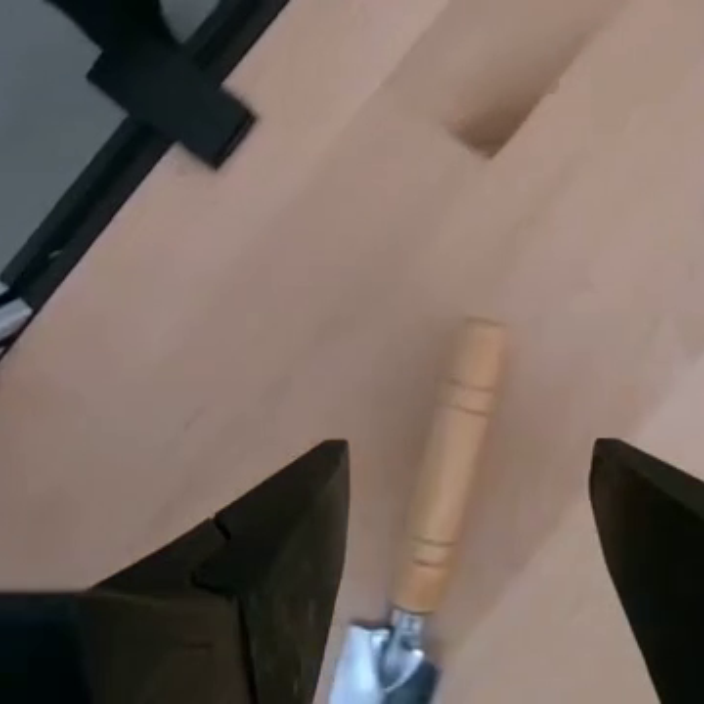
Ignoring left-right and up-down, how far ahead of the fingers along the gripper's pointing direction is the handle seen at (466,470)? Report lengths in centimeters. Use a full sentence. Depth-wise, along the approach, the handle seen at (466,470) lies in front of the fingers by 8.4 cm.
